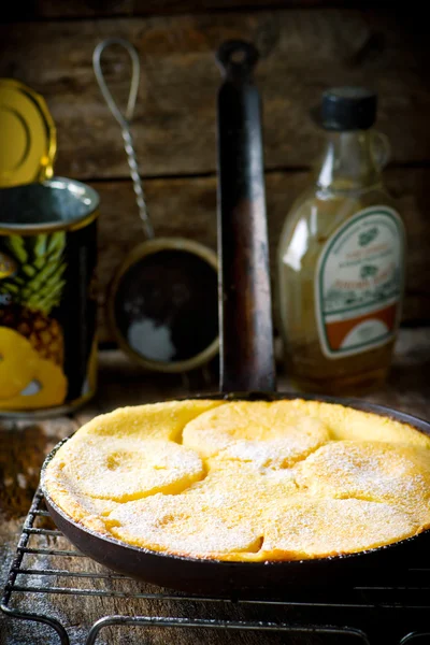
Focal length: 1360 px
Work out how far the bottle's black cap is from the camera's viewpoint. In inches, please. 31.1 in
how far away is the bottle's black cap at (347, 109) from the glass syrup bottle at (342, 257)
In inches, please. 3.5 in
Which is farther away in this picture, the glass syrup bottle or the pineapple ring at (127, 467)? the glass syrup bottle
I want to know how far the spot at pixel (11, 165) is from the camera. In inches, please. 33.7 in
What's the distance to the strainer wire handle at (125, 119) from the camera position in inches? 33.9 in
